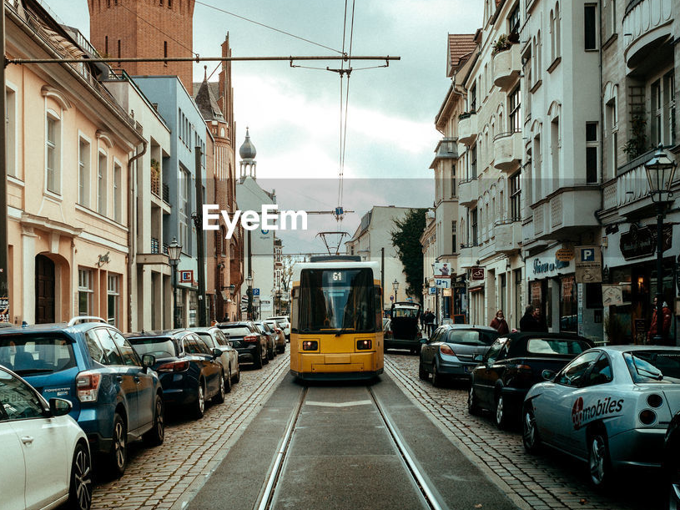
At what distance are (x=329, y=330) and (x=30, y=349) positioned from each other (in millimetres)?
12534

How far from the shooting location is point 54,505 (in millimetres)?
7169

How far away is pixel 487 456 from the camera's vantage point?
433 inches

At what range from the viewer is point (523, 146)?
111 ft

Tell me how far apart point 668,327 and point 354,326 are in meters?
7.02

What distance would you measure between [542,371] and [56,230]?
1492 cm

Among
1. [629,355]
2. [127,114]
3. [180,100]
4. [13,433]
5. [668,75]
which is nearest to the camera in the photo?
[13,433]

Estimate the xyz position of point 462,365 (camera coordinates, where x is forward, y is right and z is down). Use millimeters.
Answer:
(20591, 2687, 2409)

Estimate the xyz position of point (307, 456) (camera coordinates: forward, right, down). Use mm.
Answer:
(11127, -385, 2370)

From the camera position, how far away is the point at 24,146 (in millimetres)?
21239

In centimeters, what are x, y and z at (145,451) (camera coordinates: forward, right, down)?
(1187, -245, 247)

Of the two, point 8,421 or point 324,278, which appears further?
point 324,278

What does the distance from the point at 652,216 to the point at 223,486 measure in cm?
1355

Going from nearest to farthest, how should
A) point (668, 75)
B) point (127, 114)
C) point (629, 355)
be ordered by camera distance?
point (629, 355) → point (668, 75) → point (127, 114)

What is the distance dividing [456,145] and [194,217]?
837 inches

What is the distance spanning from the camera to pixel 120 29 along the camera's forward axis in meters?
68.5

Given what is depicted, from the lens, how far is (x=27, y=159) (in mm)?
21437

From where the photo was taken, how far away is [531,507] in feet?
26.6

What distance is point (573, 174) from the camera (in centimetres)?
2503

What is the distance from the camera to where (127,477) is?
9915 millimetres

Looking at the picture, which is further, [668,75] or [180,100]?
[180,100]

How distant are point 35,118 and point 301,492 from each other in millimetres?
15943

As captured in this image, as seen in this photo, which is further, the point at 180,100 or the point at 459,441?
the point at 180,100
